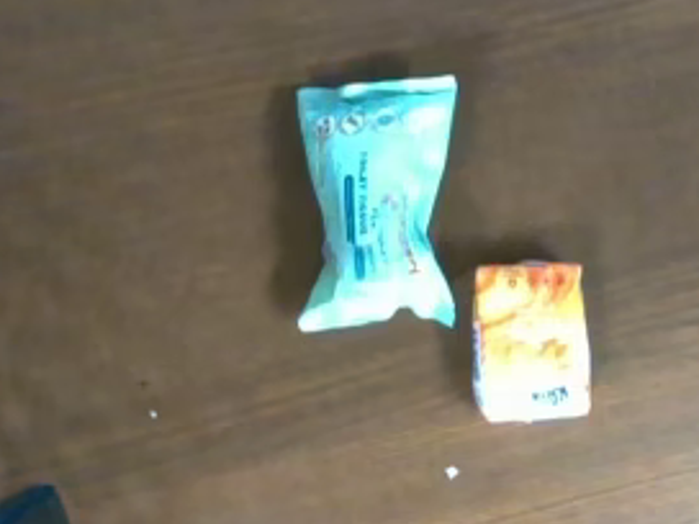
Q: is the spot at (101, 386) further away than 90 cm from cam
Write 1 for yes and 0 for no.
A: 0
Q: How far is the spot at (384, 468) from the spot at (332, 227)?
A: about 12.7 cm
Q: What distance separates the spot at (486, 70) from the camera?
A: about 43.1 cm
